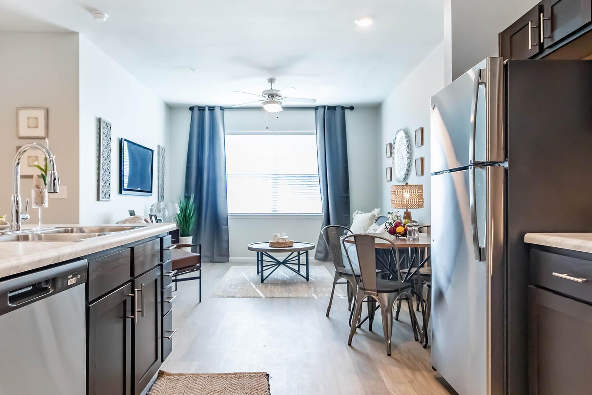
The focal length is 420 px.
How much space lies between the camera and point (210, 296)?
4.59 meters

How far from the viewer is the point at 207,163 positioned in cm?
700

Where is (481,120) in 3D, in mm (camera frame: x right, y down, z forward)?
(837, -346, 1952)

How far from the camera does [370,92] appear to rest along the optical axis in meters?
6.29

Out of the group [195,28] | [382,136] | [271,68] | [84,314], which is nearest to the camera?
[84,314]

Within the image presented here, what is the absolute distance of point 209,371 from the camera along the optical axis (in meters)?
2.56

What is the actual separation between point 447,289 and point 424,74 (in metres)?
3.26

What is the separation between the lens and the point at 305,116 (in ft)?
23.8

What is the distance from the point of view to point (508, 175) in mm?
1898

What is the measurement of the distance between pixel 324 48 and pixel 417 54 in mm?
1080

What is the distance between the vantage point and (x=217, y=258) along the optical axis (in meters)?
6.97

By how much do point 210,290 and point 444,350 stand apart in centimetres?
313

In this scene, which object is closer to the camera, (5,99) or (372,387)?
(372,387)

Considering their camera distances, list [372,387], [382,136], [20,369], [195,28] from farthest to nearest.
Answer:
[382,136] > [195,28] > [372,387] > [20,369]

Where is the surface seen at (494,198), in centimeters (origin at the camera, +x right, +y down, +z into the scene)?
(88, 1, 191)

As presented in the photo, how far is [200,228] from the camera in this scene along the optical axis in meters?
6.98

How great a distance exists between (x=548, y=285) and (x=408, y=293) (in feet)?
4.85

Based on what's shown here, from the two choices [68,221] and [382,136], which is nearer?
[68,221]

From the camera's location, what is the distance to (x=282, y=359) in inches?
109

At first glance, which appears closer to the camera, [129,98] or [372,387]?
[372,387]

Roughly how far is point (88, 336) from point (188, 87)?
495 cm

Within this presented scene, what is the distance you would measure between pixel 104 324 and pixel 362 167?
6079mm

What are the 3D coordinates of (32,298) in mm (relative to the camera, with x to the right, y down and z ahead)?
(-718, 275, 1105)
